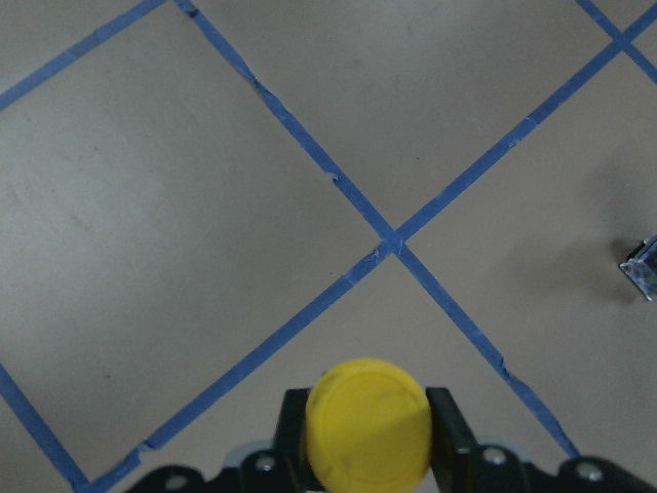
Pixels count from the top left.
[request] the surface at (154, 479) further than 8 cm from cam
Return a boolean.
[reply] True
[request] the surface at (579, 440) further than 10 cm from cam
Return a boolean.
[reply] True
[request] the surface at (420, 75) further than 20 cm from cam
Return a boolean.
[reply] True
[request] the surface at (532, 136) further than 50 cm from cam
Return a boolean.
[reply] False
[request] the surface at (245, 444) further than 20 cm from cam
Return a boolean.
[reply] True
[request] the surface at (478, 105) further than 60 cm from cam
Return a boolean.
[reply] False
